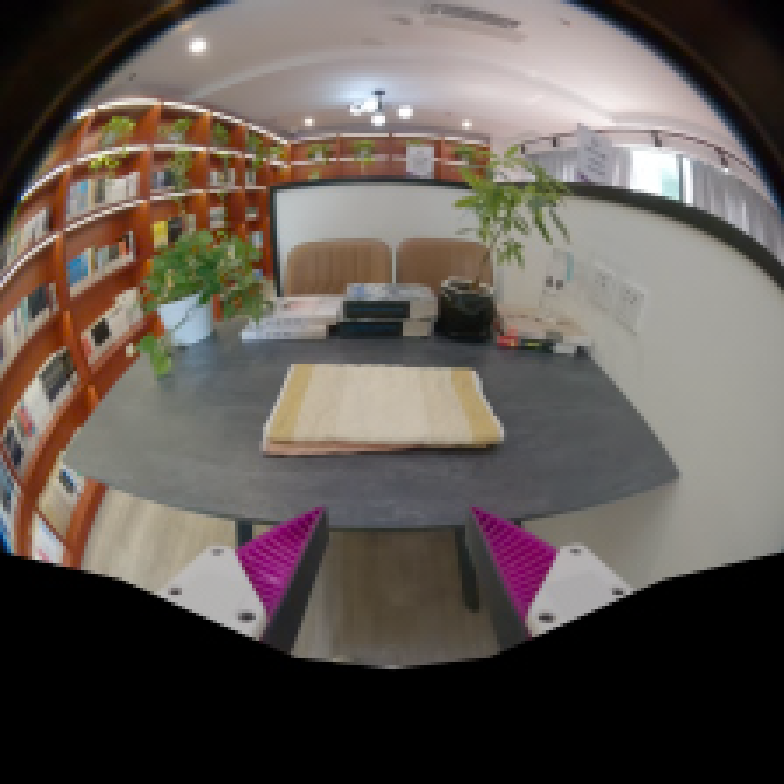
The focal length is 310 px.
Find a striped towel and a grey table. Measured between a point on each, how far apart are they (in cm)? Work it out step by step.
Striped towel: pixel (383, 407), depth ≈ 44.8 cm
Grey table: pixel (211, 449), depth ≈ 38.4 cm
Offset across the image ≈ 25.7 cm
Depth offset = 44.8 - 38.4 = 6.4 cm
Distance = √(offset across the image² + depth offset²) = √(25.7² + 6.4²) = 26.5 cm
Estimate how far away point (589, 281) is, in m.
0.62
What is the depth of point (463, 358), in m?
0.61
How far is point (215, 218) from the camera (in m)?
2.23
